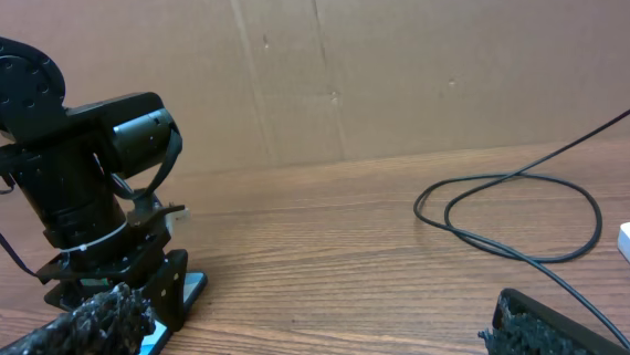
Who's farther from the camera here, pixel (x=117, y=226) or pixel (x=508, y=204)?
pixel (x=508, y=204)
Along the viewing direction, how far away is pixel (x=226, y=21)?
60 centimeters
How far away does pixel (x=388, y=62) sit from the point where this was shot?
56 centimeters
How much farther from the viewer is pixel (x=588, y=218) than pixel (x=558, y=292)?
7 centimeters
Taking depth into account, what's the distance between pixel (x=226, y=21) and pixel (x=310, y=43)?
15 centimeters
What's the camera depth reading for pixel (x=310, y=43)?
58 centimeters
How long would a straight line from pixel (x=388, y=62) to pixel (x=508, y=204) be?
28 centimeters
